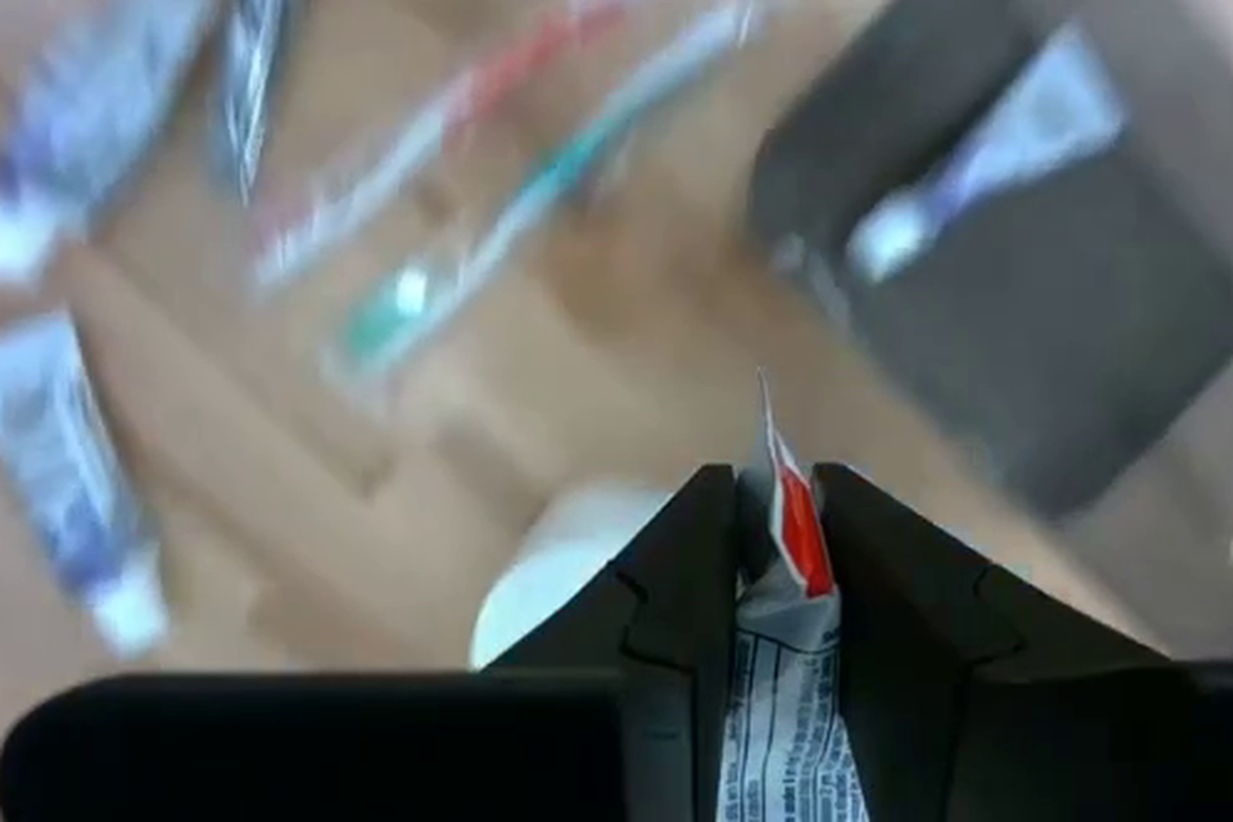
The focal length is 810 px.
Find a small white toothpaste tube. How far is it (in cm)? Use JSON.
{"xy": [18, 372], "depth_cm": 23.8}
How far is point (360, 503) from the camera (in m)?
0.263
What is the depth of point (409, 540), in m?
0.267
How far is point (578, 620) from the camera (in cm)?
6.5
